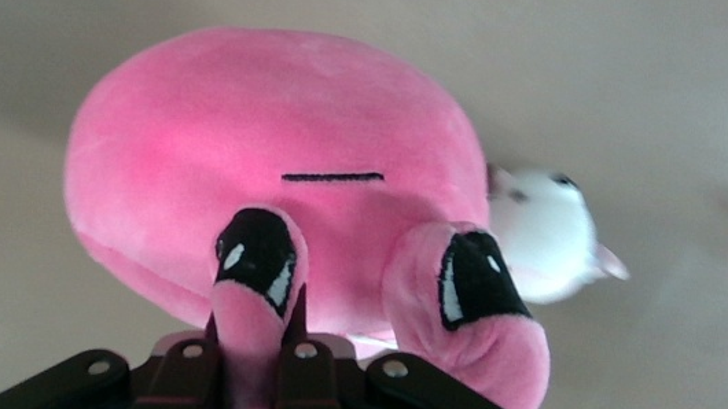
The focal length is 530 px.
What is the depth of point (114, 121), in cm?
21.2
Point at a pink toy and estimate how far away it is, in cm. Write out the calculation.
Pixel: (246, 165)
Edge pixels: (147, 298), (486, 182)
Span in pixels = √((486 - 147)² + (298 - 182)²) = 358 px
Actual span ≈ 14.6 cm
Distance from the camera = focal length × actual span / span in pixels = 530 × 14.6 / 358 = 21.6 cm
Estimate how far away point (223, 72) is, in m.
0.215
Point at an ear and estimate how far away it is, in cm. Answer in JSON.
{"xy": [610, 262], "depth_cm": 46.2}
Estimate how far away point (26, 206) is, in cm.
49.9
